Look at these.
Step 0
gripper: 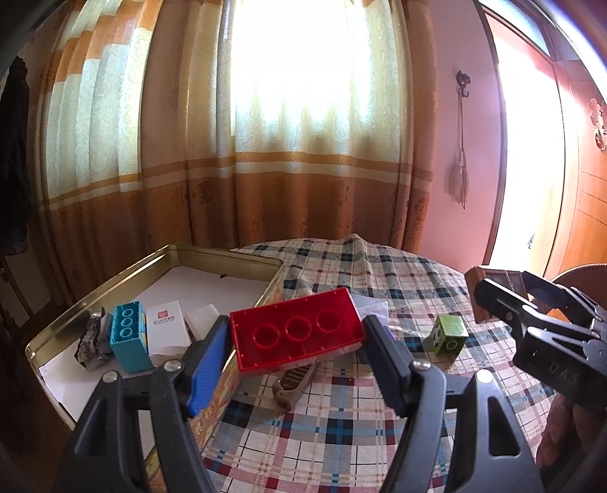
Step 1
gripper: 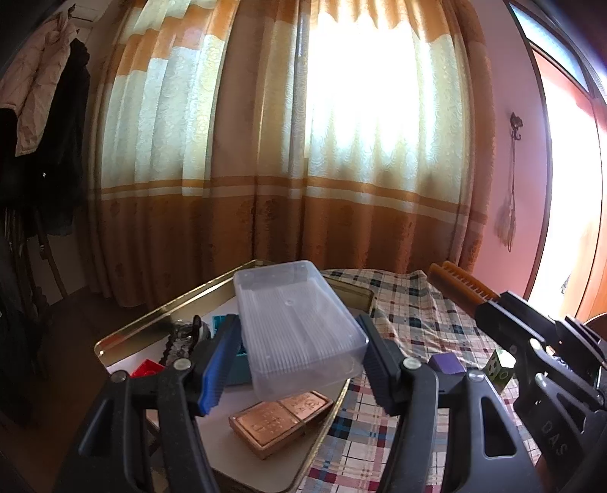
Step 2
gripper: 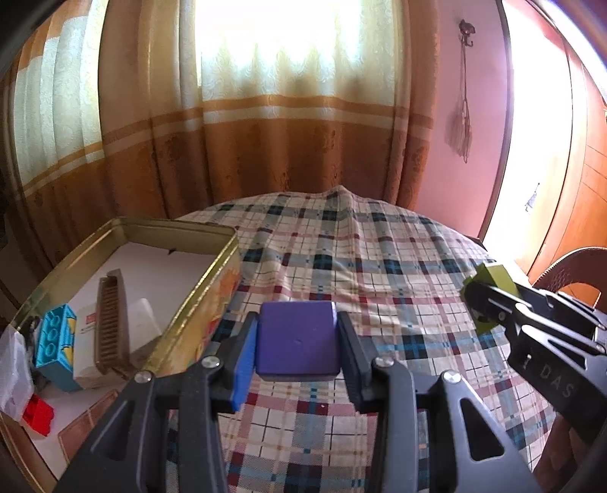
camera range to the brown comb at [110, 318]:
0.122 meters
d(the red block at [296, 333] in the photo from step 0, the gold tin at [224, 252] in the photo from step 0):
0.241 meters
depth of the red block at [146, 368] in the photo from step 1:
0.157 meters
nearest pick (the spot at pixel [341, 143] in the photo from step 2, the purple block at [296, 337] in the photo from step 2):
the purple block at [296, 337] in the photo from step 2
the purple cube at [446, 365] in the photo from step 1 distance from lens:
0.206 meters
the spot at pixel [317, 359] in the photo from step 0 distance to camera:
0.100 meters
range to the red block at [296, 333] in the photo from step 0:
0.106 meters
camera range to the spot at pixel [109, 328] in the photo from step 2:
0.115 meters
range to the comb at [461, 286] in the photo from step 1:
0.126 meters
